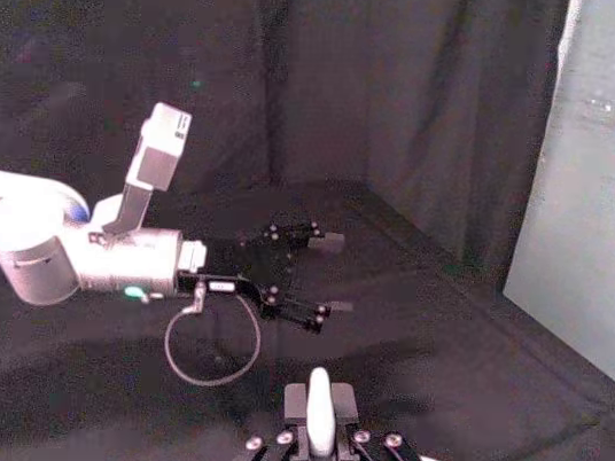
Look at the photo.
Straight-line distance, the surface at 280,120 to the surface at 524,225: 52 centimeters.
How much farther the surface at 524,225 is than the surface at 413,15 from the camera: 15 centimeters.
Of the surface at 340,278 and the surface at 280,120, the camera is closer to the surface at 340,278.
